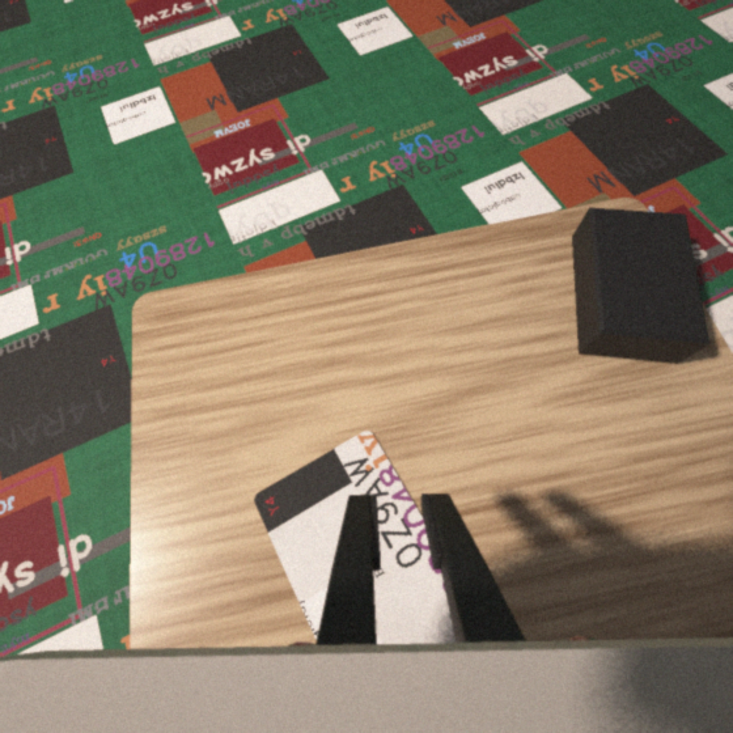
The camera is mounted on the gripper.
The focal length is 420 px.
Please compare the surface at x=352, y=59 and the card at x=313, y=532 and say which is nearer to the camera.
=> the card at x=313, y=532
Depth to the block at x=636, y=287, please. (Unit: inches)
=> 6.7 inches
Using depth, how far is the card at x=313, y=532 from the surface at x=352, y=59 (inches)?
=> 11.1 inches
